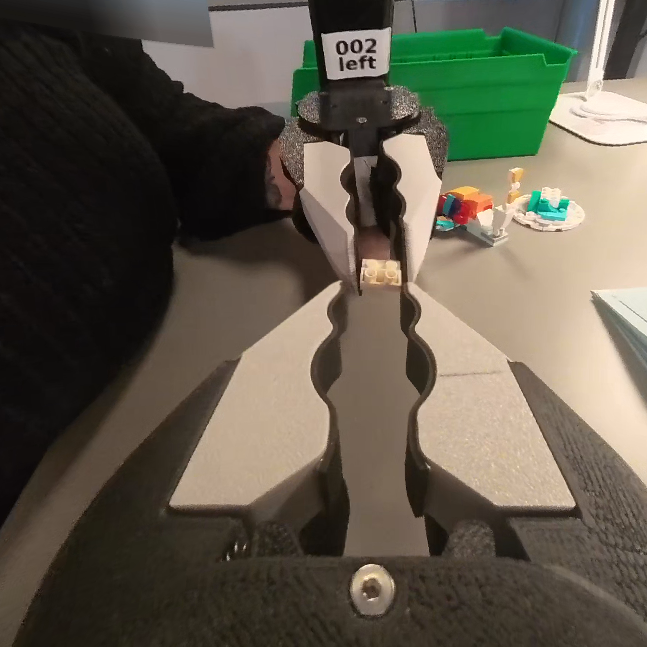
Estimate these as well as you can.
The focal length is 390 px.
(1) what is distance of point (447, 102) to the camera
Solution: 380 millimetres from the camera.
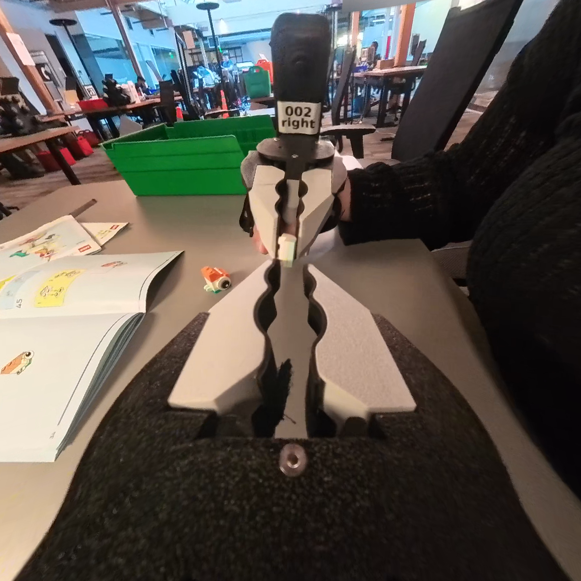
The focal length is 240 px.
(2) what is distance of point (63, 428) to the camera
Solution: 167 millimetres from the camera.
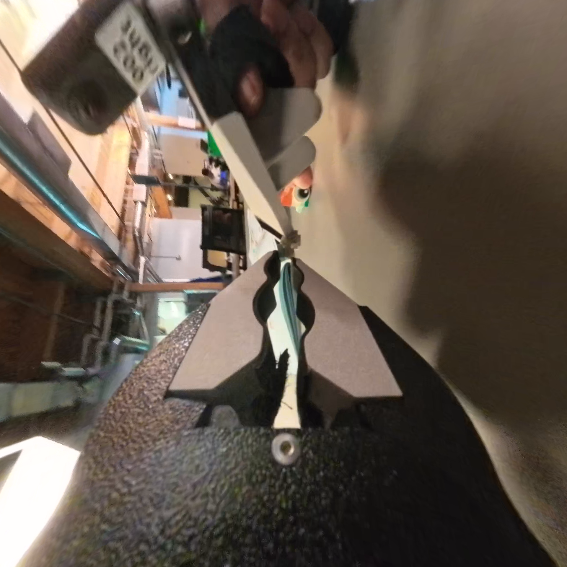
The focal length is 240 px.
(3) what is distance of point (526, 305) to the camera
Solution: 66 millimetres from the camera.
